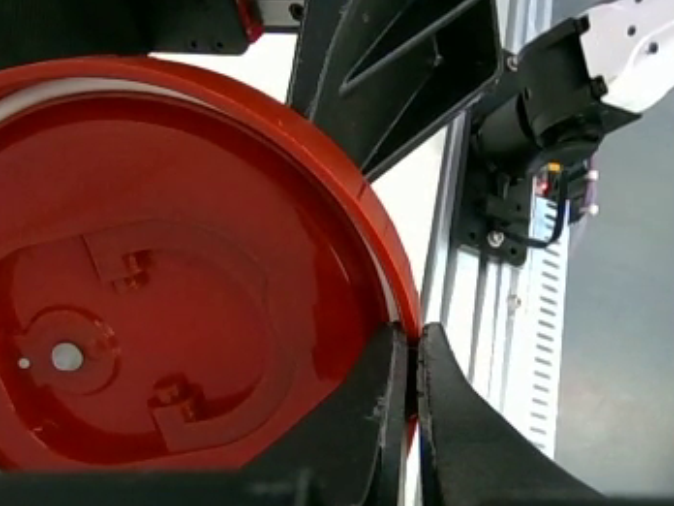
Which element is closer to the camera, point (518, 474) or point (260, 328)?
point (518, 474)

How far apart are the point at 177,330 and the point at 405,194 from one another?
437 mm

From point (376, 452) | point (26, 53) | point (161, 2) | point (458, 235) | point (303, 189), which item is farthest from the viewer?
point (458, 235)

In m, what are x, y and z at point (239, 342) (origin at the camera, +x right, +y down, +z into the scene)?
(-0.020, 0.019, 0.161)

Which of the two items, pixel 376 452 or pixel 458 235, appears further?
pixel 458 235

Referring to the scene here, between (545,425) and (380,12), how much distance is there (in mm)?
481

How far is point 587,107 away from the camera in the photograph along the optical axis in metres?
0.498

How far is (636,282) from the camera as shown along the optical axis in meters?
0.673

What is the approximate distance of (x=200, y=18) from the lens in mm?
228

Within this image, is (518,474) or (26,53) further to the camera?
(26,53)

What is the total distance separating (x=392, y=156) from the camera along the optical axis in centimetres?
17.6

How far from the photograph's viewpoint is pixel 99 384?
0.558 ft

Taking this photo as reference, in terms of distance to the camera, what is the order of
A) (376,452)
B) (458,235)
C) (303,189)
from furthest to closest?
1. (458,235)
2. (303,189)
3. (376,452)

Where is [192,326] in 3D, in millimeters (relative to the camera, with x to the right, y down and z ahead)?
(-30, 15, 161)

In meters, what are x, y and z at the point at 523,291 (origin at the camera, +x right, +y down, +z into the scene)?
(0.154, 0.032, 0.610)

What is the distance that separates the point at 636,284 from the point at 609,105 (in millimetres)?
237

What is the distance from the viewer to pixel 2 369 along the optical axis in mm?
169

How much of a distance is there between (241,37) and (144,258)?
98mm

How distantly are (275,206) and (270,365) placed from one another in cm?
3.6

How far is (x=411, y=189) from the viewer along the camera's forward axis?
58.9 centimetres

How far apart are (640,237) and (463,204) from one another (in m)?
0.209

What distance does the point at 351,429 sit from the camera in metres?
0.092

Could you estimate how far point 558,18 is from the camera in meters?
0.724
